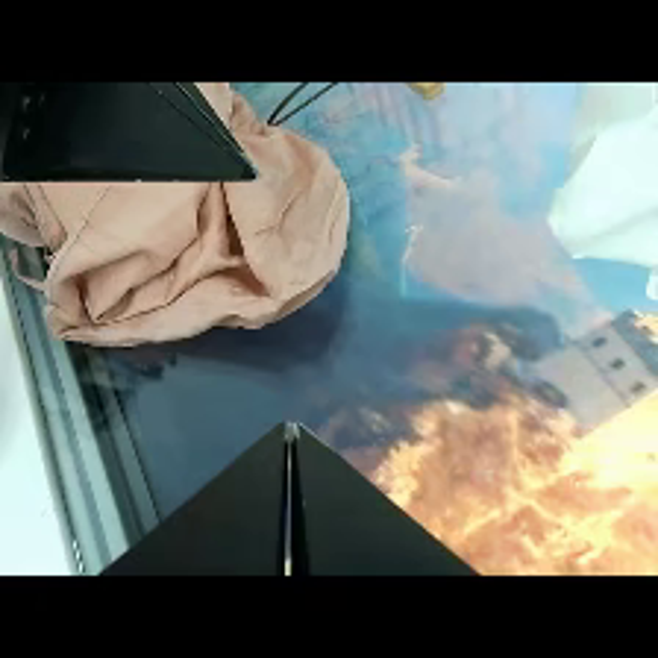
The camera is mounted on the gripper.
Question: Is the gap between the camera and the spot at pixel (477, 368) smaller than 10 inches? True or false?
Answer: false

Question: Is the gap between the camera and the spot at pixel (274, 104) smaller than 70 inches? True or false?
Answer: true

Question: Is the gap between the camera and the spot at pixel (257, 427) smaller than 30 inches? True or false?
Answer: true

